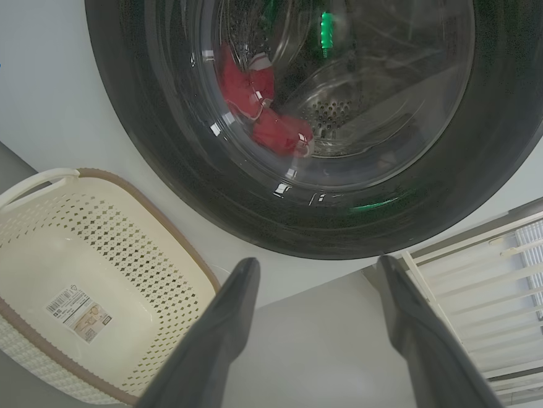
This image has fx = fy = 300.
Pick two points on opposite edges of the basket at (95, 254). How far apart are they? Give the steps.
Real size ≈ 23.9 cm
Opposite edges: (16, 361), (141, 194)
Size in the image = √((141 − 16)² + (361 − 194)²) = 209 px
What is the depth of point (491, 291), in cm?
177.1
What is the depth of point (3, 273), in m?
0.367
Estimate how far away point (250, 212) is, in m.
0.410
